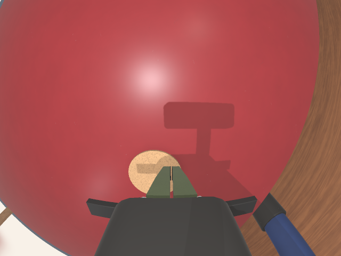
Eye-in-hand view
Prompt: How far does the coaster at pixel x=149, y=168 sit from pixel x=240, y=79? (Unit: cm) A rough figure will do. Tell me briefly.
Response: About 20 cm, straight-line.

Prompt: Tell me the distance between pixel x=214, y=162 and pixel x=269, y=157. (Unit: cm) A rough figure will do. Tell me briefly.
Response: Roughly 12 cm.

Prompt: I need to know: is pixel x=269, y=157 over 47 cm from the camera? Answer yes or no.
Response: No

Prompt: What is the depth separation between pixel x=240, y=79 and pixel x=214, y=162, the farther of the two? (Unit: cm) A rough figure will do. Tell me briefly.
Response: Approximately 3 cm.

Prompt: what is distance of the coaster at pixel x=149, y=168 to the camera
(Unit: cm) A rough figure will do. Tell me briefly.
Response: 22 cm, roughly.

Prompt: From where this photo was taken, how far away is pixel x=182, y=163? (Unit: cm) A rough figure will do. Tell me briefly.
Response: 22 cm, roughly.

